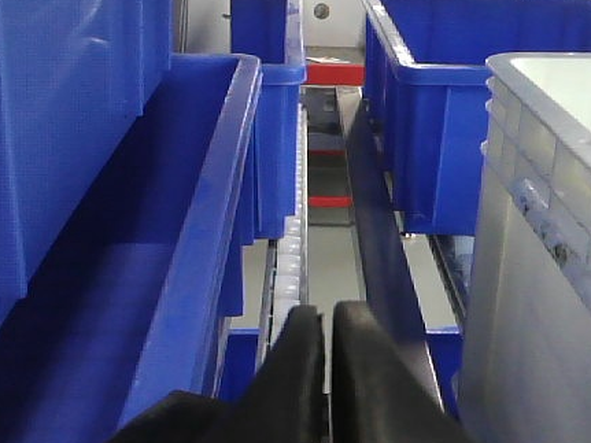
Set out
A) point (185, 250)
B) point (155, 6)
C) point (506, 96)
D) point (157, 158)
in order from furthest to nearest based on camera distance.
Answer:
point (157, 158), point (155, 6), point (506, 96), point (185, 250)

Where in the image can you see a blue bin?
[181, 237]

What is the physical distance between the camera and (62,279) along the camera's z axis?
52.6 cm

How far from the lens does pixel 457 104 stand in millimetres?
570

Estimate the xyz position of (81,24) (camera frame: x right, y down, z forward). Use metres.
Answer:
(-0.098, -0.091, 0.311)

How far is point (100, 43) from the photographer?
1.125ft

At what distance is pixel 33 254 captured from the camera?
10.60 inches

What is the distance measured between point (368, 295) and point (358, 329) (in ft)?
1.470

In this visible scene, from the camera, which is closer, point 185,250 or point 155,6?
point 185,250

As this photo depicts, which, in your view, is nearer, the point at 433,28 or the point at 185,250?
the point at 185,250

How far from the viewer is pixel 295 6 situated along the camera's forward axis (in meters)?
0.867

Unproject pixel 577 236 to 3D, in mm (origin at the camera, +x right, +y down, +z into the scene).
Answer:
(103, 5, 243)

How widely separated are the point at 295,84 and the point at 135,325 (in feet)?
0.790

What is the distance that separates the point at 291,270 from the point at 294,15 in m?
0.338

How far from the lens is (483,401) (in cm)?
40.3

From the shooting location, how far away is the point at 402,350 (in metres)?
0.480

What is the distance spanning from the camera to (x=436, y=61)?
0.982 meters

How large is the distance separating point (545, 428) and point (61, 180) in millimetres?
238
